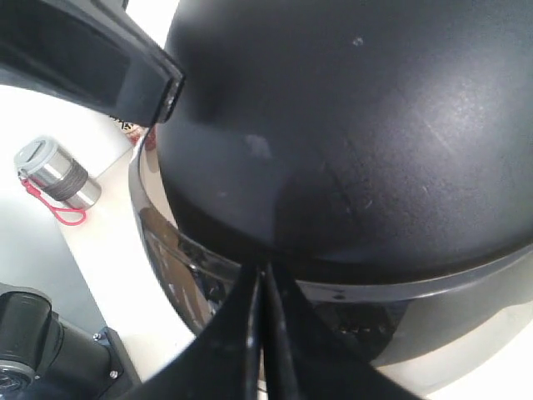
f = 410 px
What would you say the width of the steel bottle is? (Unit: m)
0.081m
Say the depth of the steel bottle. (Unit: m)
0.757m
